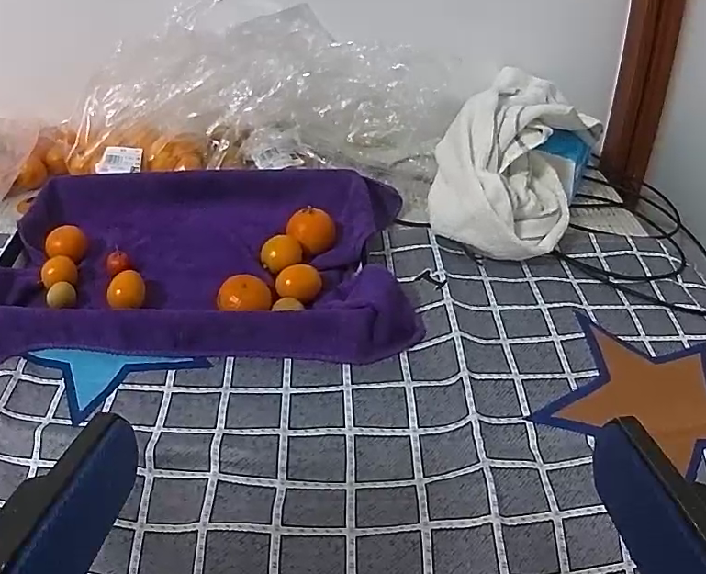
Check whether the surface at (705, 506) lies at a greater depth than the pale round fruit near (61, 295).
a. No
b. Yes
a
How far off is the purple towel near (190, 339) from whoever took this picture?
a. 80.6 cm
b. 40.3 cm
b
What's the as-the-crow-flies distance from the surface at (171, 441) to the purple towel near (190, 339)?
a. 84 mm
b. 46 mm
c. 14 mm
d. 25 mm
a
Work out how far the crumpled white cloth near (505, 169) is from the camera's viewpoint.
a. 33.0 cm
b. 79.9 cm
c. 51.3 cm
c
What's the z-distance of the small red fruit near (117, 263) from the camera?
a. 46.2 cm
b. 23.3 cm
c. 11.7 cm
a
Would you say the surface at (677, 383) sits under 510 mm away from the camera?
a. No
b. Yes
b
